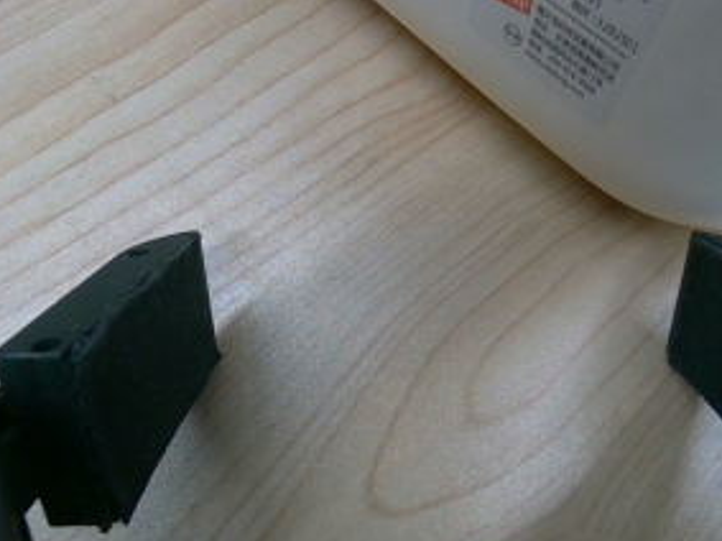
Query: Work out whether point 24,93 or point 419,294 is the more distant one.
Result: Point 24,93.
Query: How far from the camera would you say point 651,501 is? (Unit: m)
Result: 0.098 m.
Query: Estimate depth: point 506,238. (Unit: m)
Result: 0.119 m.
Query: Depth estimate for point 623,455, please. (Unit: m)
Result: 0.101 m.
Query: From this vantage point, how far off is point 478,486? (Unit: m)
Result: 0.101 m.
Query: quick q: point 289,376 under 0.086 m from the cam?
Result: No.
